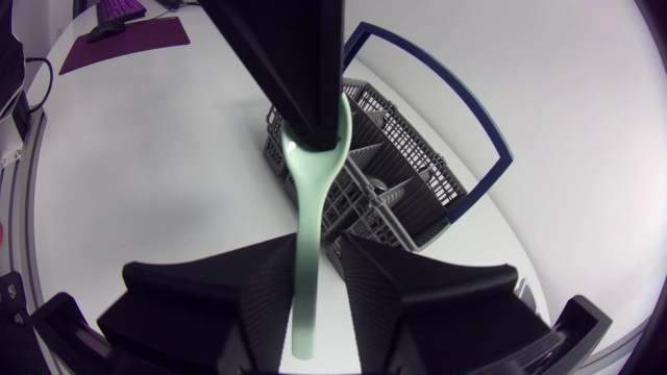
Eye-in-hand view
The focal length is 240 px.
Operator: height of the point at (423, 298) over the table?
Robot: Its height is 0.211 metres.
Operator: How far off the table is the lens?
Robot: The camera is at 0.243 metres.
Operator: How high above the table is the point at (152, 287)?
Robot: Its height is 0.187 metres.
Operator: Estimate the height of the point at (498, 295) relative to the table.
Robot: It's 0.217 metres up.
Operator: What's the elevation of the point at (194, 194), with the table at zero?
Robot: It's 0.000 metres up.
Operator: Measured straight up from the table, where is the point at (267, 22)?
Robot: It's 0.207 metres up.
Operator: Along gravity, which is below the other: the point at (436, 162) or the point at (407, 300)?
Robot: It's the point at (436, 162).
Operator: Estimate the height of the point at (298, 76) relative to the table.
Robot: It's 0.189 metres up.
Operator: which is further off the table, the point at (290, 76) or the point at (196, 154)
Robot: The point at (290, 76) is higher.
